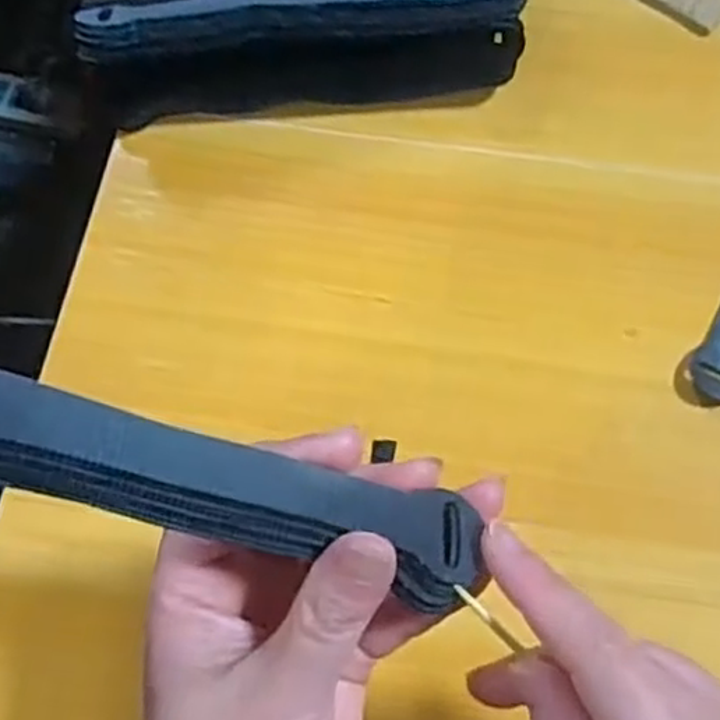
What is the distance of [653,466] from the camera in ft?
1.25

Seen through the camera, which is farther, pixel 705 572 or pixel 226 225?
pixel 226 225

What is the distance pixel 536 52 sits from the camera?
462 millimetres

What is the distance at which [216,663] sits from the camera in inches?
9.52

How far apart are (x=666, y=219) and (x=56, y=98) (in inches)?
37.46

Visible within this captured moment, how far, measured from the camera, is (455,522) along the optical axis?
250 mm

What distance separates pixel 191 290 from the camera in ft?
1.36

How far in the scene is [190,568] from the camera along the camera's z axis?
0.25 meters

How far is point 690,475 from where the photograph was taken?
37.5 cm

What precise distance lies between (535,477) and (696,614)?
8.7 centimetres

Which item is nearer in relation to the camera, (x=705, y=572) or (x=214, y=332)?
(x=705, y=572)

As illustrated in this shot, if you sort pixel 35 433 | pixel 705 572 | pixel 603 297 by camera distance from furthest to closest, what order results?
pixel 603 297
pixel 705 572
pixel 35 433

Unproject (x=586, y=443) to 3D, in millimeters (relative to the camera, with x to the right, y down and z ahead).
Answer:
(101, 37, 390)

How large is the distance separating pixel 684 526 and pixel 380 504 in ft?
0.60

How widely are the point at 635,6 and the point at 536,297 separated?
18.2 centimetres

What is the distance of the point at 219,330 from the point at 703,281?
0.732 ft

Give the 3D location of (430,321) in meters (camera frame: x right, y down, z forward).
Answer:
(0.033, -0.018, 0.408)

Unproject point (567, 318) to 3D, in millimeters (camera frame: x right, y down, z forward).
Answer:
(96, -19, 404)

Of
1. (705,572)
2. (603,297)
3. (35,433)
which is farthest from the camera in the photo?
(603,297)

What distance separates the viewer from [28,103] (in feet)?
3.73

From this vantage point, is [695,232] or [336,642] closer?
[336,642]

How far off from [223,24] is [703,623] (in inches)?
13.31

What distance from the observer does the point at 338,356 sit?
40.3cm
